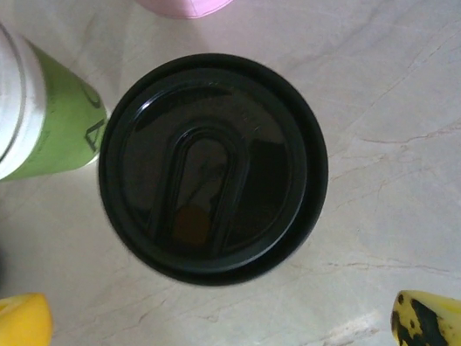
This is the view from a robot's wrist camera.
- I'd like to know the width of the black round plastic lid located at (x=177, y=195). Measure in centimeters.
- 8.3cm
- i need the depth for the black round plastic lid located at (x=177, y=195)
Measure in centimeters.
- 12.5cm
